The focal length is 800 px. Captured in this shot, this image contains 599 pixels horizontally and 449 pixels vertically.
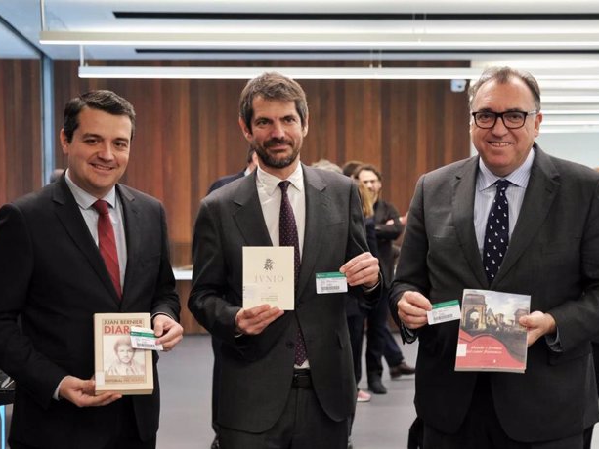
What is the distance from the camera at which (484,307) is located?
2205 mm

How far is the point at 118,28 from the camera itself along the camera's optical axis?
28.7ft

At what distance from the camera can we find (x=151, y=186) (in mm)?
10045

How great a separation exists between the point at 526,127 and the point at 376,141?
25.9ft

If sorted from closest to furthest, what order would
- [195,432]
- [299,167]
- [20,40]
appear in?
[299,167]
[195,432]
[20,40]

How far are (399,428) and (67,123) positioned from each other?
398 centimetres

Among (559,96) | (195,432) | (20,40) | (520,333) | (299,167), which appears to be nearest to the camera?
(520,333)

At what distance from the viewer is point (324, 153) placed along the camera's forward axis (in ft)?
33.3

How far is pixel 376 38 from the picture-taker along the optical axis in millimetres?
6618

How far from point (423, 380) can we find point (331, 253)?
0.47 metres

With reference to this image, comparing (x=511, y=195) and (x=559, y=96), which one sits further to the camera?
(x=559, y=96)

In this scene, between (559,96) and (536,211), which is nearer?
(536,211)

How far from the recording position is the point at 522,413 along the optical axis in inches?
88.4

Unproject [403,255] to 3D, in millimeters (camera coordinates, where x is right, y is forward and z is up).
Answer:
(326, 2528, -97)

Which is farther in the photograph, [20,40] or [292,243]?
[20,40]

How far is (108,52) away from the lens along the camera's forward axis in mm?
9621

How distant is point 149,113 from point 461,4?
14.1 feet

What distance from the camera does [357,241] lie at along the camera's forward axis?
8.41 ft

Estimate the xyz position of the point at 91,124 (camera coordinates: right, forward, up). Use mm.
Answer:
(-622, 2412, 299)

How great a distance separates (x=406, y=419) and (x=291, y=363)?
378 centimetres

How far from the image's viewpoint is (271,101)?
243 centimetres

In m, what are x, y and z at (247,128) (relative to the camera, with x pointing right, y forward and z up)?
(-0.16, 2.51, 0.30)

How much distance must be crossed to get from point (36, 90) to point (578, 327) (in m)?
8.59
